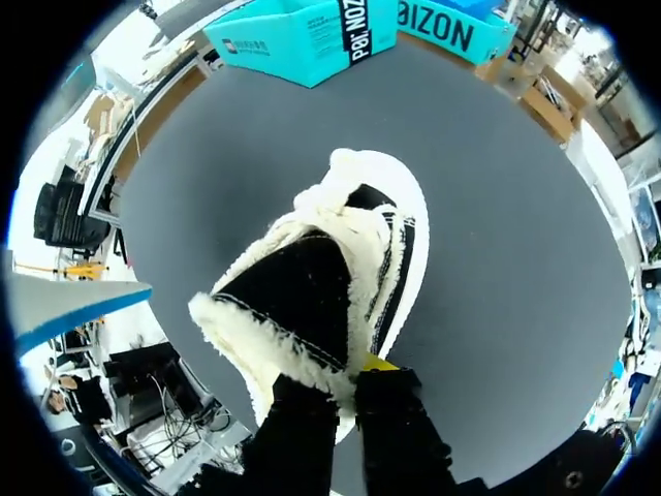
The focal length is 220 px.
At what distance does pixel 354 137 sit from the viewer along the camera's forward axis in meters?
0.24

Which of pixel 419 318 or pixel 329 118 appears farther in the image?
pixel 329 118

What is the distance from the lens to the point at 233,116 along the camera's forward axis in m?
0.27

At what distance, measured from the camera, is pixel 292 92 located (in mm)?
260

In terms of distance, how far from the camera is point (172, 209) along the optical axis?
262mm

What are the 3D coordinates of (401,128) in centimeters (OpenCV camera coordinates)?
(7.3, -17.2, 23.3)

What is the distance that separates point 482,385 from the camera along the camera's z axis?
188 millimetres

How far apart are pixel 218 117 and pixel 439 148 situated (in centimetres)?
36.6

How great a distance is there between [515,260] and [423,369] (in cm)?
16.6

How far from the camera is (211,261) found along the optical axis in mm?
241

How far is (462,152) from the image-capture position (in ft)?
0.72

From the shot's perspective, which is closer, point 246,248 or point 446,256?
point 446,256

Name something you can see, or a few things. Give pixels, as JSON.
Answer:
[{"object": "shoe", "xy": [331, 273]}]

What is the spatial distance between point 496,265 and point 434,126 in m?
0.19

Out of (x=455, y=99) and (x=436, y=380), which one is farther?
(x=455, y=99)

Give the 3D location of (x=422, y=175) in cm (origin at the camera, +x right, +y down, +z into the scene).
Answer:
(9.0, -10.1, 22.3)

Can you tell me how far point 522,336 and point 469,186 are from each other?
0.640 ft

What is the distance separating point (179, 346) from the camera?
237mm
